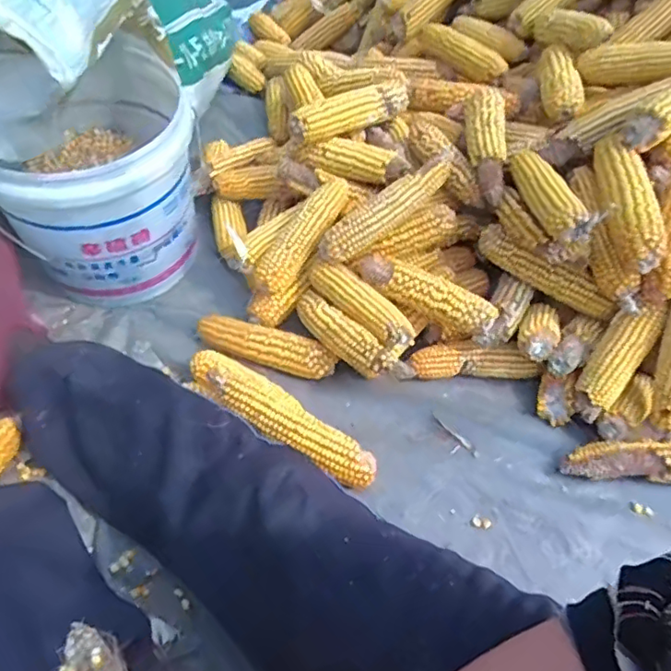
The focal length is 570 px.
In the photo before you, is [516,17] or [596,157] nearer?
[596,157]

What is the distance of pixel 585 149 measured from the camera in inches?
27.53

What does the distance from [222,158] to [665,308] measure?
65.3 cm

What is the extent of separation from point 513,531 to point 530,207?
374mm

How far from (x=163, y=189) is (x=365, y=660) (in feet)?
1.72

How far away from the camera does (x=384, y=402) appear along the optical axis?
2.392 feet

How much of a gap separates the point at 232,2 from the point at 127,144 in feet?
2.18

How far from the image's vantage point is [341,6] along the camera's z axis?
111.5 cm

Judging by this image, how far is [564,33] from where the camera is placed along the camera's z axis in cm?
78.4

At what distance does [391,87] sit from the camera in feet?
2.66

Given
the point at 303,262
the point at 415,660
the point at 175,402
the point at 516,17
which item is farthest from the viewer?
the point at 516,17

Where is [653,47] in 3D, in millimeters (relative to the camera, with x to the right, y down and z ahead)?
(391, -355, 706)

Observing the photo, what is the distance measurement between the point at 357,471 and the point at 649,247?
1.297 ft

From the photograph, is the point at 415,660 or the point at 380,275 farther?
the point at 380,275

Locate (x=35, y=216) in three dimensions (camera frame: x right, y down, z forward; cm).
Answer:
(-33.8, -13.4, 64.5)

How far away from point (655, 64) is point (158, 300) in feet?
2.33

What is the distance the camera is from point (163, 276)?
0.80m

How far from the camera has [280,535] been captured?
478 mm

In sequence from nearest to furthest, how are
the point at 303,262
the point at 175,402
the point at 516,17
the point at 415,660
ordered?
the point at 415,660 < the point at 175,402 < the point at 303,262 < the point at 516,17

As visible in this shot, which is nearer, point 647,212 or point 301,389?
point 647,212

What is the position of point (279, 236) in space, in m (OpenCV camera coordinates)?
(-0.074, -0.131, 0.755)

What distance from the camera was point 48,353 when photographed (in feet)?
2.15

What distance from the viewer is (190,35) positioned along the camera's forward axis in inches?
34.27
